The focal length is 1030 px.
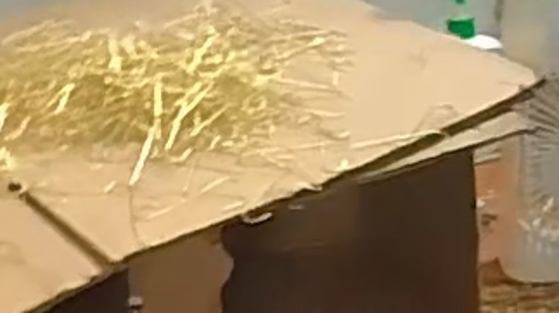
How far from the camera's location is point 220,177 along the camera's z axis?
560 mm

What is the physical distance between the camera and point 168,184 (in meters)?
0.547

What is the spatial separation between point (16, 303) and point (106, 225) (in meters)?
0.067

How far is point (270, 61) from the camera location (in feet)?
2.251

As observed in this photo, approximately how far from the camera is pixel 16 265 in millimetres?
480

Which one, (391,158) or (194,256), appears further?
(194,256)

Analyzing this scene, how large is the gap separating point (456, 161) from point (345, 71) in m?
0.096

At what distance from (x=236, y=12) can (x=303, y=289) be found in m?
0.255

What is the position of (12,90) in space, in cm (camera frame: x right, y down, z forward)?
(-15.8, -3.9, 61.9)

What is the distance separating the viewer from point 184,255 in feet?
2.218

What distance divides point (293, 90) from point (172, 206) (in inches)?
6.19

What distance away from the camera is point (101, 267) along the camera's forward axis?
1.574 ft

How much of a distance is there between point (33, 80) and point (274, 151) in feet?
0.517

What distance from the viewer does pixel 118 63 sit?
0.621m

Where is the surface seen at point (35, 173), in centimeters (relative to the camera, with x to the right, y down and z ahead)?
(-12.8, 0.9, 54.7)

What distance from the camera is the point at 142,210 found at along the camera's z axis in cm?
52.4

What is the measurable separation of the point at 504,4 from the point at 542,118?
97mm

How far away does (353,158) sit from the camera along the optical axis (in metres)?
0.578

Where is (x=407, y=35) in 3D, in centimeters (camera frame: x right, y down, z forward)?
(9.2, -8.7, 74.1)
